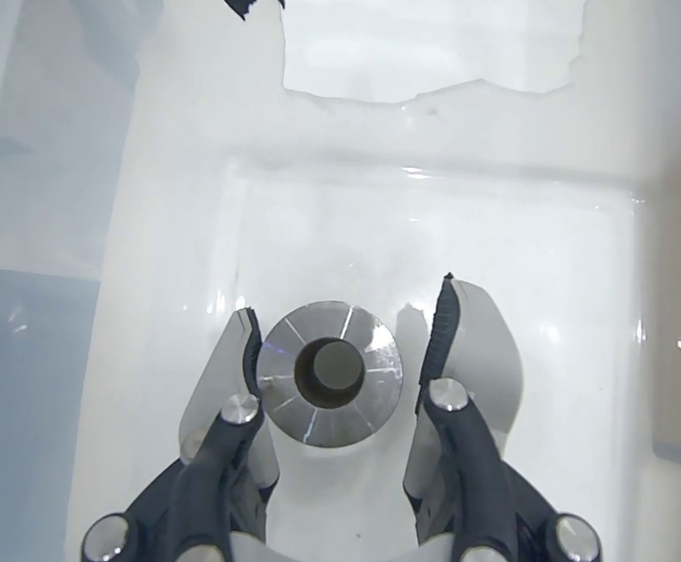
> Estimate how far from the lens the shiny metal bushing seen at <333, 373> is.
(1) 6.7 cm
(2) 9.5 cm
(2) 9.5 cm
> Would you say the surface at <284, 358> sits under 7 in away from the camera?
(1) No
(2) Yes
(2) Yes
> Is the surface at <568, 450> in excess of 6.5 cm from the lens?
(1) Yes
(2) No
(1) Yes
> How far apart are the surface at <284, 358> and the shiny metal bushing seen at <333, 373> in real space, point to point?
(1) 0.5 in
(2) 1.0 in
(1) 0.5 in
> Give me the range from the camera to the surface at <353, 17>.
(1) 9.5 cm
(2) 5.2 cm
(1) 9.5 cm
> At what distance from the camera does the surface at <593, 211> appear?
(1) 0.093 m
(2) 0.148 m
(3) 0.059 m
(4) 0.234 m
(2) 0.148 m
